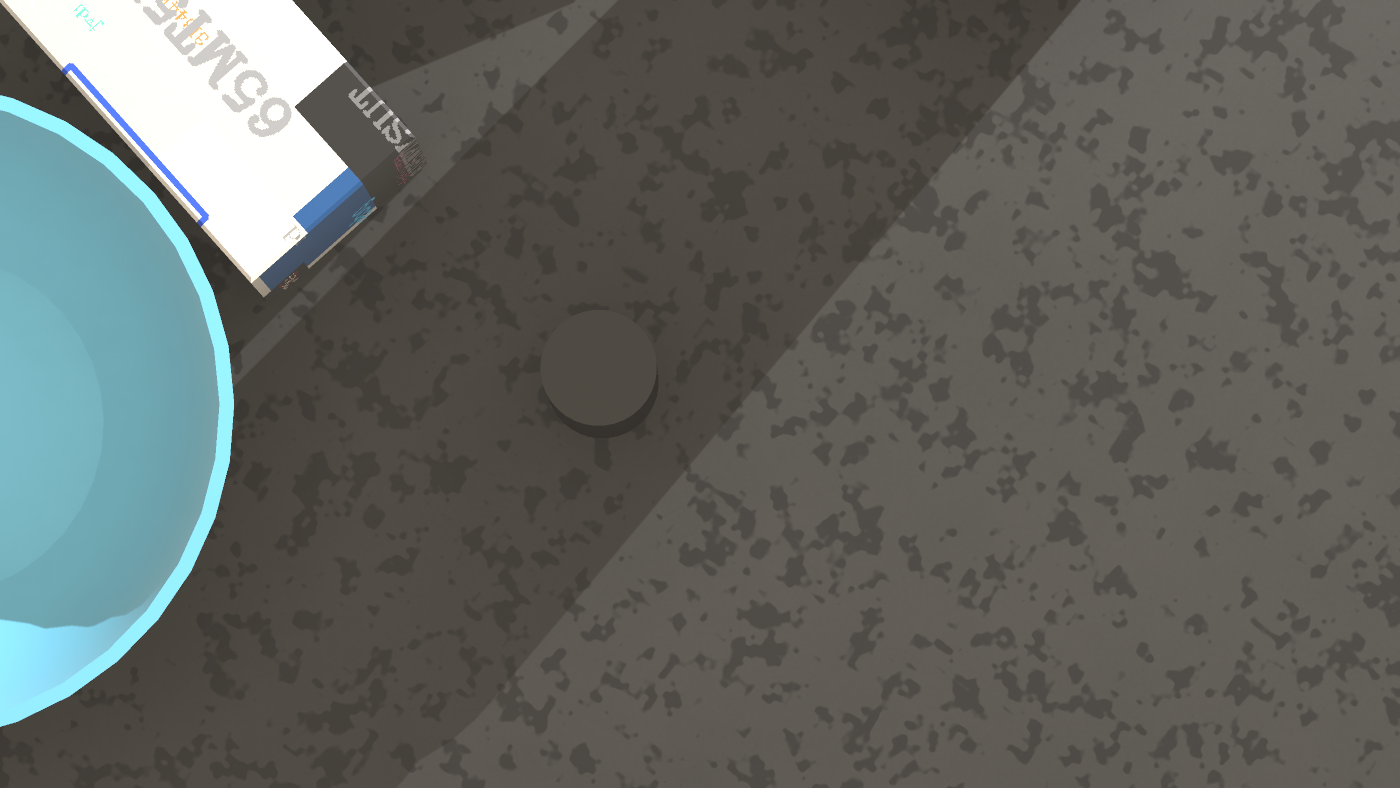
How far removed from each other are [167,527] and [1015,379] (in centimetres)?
18.2

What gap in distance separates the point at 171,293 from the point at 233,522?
0.055 m

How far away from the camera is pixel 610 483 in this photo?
36.90 inches

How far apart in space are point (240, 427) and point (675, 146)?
0.111 meters

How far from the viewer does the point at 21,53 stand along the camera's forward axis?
946 millimetres

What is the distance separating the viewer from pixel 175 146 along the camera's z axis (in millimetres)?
905

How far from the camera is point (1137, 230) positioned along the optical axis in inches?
37.09

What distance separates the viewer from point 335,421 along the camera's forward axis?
93.9 centimetres

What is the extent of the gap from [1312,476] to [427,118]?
20.4 cm

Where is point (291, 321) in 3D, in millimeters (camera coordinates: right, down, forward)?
(-87, -15, 941)

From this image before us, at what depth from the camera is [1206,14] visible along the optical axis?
946 millimetres

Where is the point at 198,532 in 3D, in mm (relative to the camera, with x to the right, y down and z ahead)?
(-102, 28, 896)

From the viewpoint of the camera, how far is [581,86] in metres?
0.945

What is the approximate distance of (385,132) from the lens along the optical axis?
2.970ft

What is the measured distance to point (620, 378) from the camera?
907 mm

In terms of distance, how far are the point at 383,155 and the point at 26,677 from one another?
0.427ft

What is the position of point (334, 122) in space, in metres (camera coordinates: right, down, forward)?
(-0.075, -0.056, 0.905)

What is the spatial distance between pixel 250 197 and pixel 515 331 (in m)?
0.070
